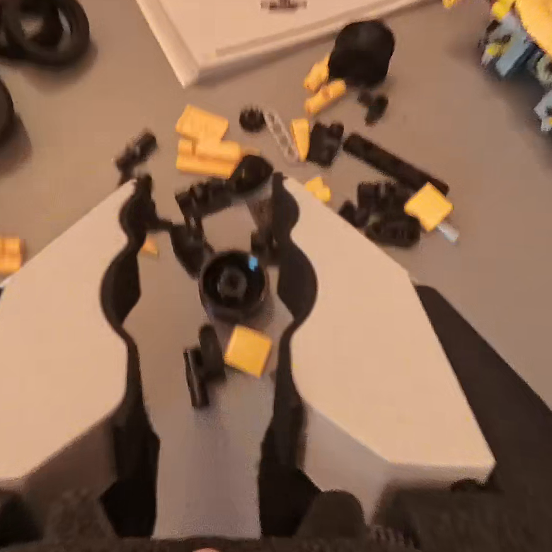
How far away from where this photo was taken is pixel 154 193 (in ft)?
0.786

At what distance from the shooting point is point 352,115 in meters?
0.268

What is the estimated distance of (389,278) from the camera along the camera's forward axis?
0.100 metres

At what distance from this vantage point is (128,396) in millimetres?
73

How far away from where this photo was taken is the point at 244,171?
0.237 meters

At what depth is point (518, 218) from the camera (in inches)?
10.30

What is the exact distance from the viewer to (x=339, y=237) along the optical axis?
4.30 inches

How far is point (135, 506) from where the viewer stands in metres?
0.199

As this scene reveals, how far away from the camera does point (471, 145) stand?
0.271m
